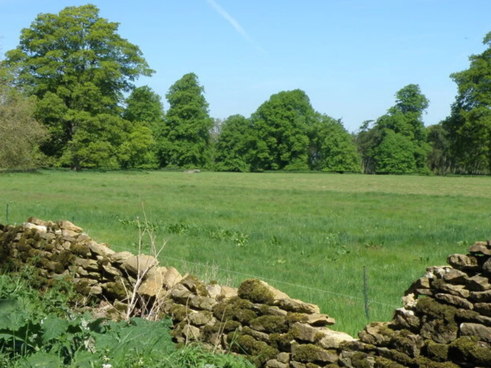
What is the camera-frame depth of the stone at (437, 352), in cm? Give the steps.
Edges: (422, 349), (448, 349)
Actual span across the line of sight ≈ 11.7 cm
Span in pixels = 448 - 422 = 26 px
Focal length ≈ 940 px
Distance = focal length * actual span / span in pixels = 940 * 11.7 / 26 = 423.0 cm
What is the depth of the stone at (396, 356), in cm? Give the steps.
Edges: (377, 349), (414, 363)
Actual span across the line of sight ≈ 18.7 cm
Span in pixels = sqrt((414 - 377)^2 + (363 - 349)^2) = 40 px
Distance = focal length * actual span / span in pixels = 940 * 18.7 / 40 = 439.4 cm
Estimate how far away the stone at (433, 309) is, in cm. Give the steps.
Edges: (416, 304), (454, 316)
Actual span across the line of sight ≈ 21.0 cm
Span in pixels = sqrt((454 - 416)^2 + (316 - 304)^2) = 40 px
Distance = focal length * actual span / span in pixels = 940 * 21.0 / 40 = 493.5 cm
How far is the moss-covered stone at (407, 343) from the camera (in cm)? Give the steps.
Edges: (394, 333), (423, 344)
Actual span across the line of sight ≈ 14.5 cm
Span in pixels = sqrt((423 - 394)^2 + (344 - 333)^2) = 31 px
Distance = focal length * actual span / span in pixels = 940 * 14.5 / 31 = 439.7 cm
